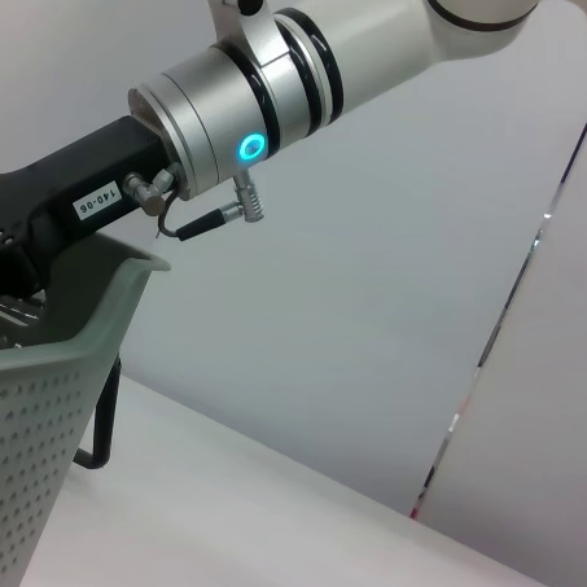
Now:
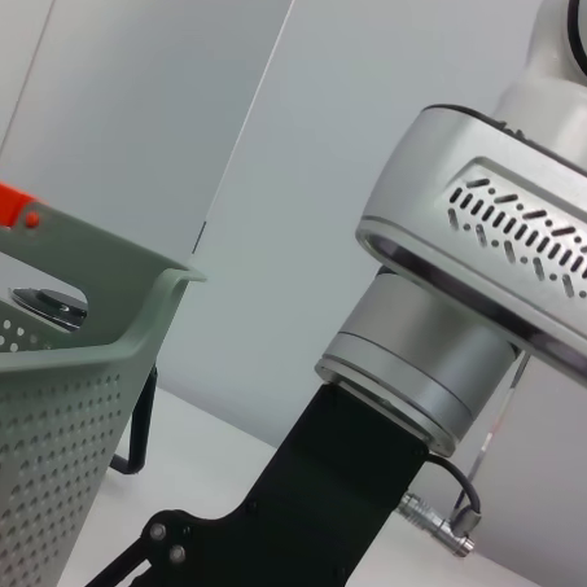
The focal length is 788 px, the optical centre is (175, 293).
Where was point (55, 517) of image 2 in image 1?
[11, 525]
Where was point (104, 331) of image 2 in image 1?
[63, 324]
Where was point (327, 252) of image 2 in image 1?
[292, 235]
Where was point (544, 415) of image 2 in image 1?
[510, 396]
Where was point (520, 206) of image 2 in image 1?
moved
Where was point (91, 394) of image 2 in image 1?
[48, 395]
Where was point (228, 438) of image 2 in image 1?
[195, 427]
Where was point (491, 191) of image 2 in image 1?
moved
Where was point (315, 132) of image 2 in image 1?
hidden
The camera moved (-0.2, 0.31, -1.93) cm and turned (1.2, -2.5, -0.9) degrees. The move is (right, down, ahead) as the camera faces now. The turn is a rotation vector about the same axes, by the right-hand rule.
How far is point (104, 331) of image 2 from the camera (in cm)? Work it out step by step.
In image 1: (63, 324)
Lens distortion: small
Without the rotation = (63, 324) rotated by (-1.2, 2.5, 0.9) degrees = (97, 339)
Disparity in y = 339 - 331 = 8 px, too small to triangulate
Depth: about 43.1 cm
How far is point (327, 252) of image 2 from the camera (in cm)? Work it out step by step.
In image 1: (292, 235)
Lens distortion: small
Without the rotation = (292, 235) rotated by (-1.2, 2.5, 0.9) degrees = (328, 253)
Disparity in x = 328 - 327 = 1 px, too small to triangulate
Depth: about 89.9 cm
